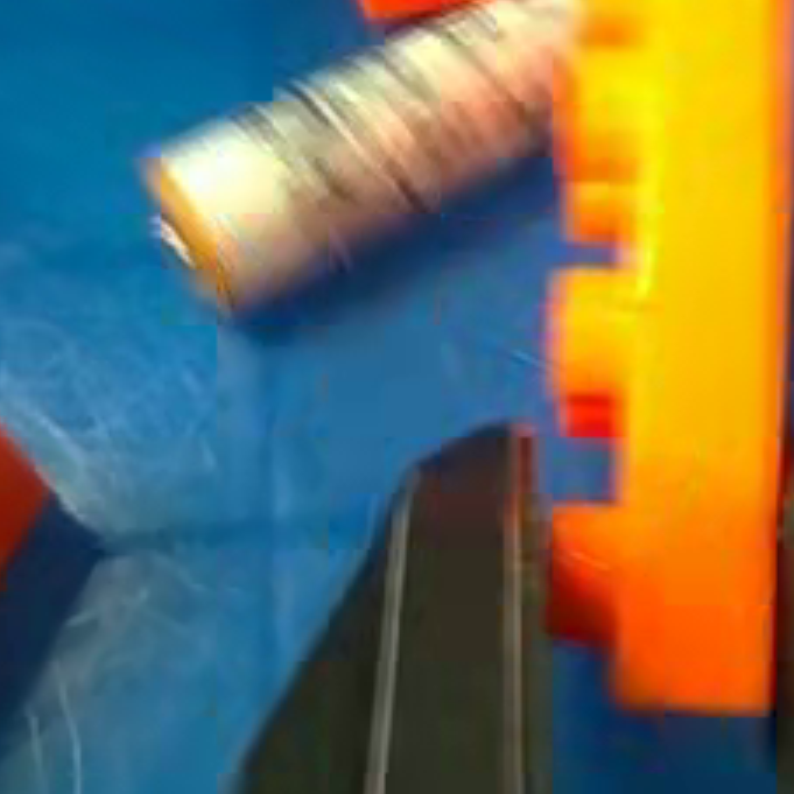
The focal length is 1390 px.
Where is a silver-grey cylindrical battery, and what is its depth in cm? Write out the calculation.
Pixel: (274, 190)
Opposite edges: (346, 61), (419, 212)
Size in the image = sqrt((419 - 346)**2 + (212 - 61)**2) = 168 px
Actual size ~ 1.5 cm
Depth = focal length * actual size / size in the image = 1390 * 1.5 / 168 = 12.4 cm
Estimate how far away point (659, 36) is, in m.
0.092
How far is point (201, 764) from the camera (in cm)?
10.9
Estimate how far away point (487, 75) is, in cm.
12.1
